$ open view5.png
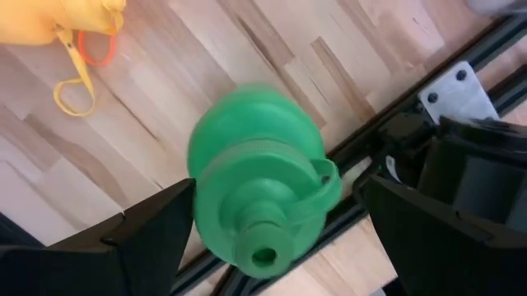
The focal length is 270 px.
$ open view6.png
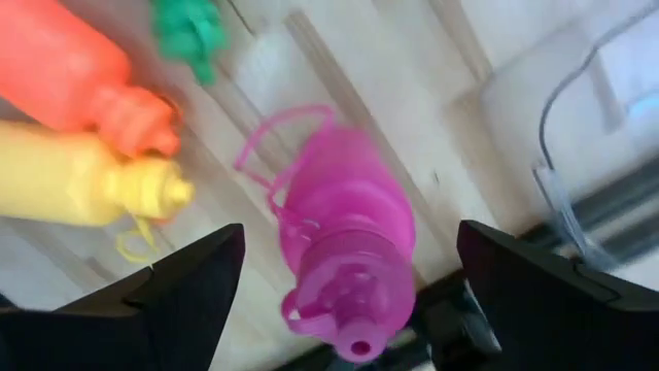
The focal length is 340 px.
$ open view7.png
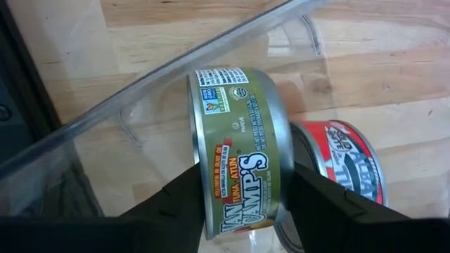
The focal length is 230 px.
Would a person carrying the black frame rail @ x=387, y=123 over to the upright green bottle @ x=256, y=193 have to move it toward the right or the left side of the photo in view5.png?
left
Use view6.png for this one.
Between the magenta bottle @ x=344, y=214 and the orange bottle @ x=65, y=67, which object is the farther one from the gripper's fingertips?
the orange bottle
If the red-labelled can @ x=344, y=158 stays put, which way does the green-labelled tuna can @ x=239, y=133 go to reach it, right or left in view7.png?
right
